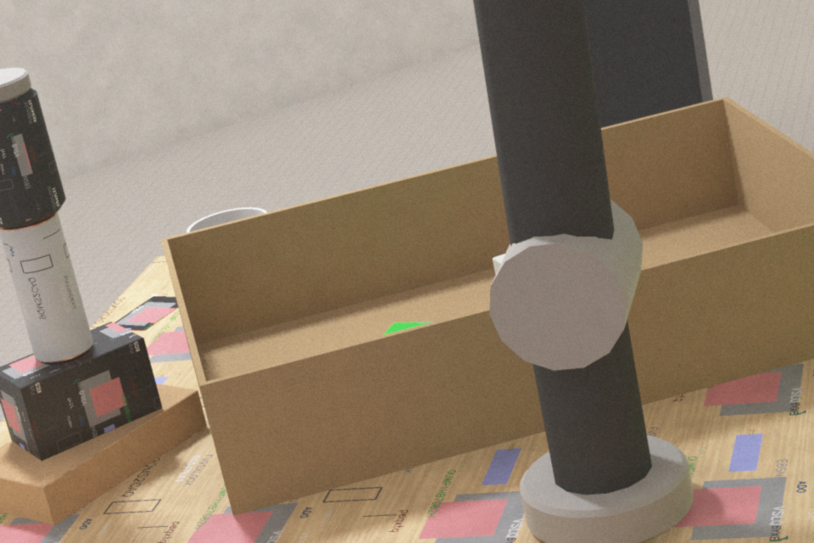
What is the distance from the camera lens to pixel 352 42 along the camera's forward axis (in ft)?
17.761

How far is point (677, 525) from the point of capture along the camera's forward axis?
1453mm

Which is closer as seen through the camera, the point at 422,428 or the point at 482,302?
the point at 422,428

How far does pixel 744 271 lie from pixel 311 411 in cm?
38.2

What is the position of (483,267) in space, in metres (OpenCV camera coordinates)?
(0.079, -0.004, 2.013)

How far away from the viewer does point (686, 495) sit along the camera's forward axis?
145.8cm

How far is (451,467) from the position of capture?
1615 mm

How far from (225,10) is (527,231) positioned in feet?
12.915

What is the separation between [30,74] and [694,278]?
3.632 metres

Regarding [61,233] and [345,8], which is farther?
[345,8]

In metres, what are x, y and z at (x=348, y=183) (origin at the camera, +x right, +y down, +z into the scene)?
(-0.140, -0.208, 4.614)

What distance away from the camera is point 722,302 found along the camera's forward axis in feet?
5.376

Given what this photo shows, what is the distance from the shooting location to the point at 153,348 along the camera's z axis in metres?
2.001

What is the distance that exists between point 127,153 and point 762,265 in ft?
12.177

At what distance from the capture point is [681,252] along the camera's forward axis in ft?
6.410

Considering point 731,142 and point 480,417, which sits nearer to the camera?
point 480,417

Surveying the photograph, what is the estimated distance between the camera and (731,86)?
4.738 meters
